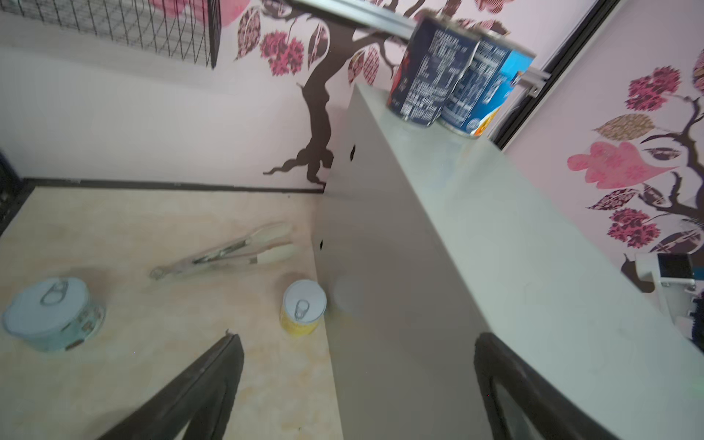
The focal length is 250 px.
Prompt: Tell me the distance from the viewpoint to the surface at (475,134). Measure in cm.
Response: Approximately 35.9 centimetres

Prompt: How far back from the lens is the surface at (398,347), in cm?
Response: Approximately 24.6 centimetres

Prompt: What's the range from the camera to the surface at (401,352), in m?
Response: Approximately 0.241 metres

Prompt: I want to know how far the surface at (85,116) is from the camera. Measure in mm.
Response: Approximately 452 millimetres

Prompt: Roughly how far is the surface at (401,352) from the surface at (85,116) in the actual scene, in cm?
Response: Approximately 65.1 centimetres

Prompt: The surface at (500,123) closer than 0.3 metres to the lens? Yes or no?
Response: No

